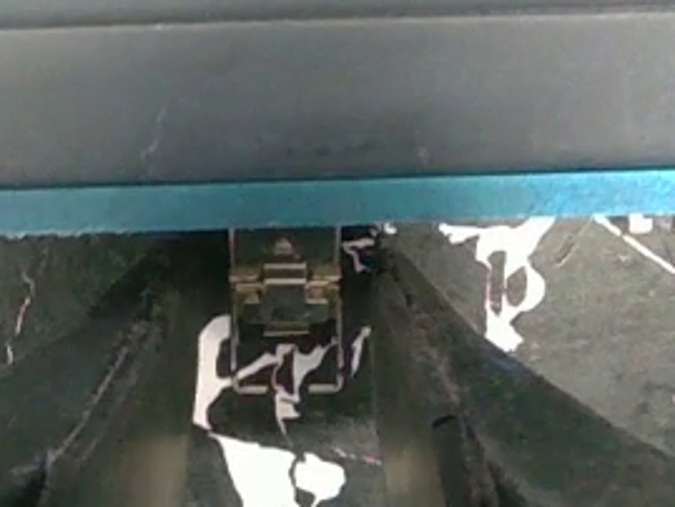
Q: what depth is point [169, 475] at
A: 114 millimeters
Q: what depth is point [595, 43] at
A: 97 millimeters
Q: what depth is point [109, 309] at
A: 118 millimeters
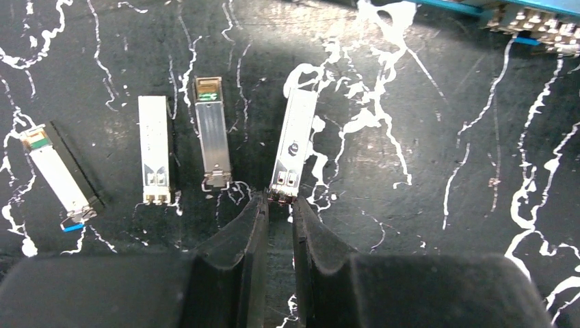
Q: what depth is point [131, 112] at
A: 154 millimeters
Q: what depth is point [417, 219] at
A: 177 millimeters
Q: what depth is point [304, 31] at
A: 141 millimeters
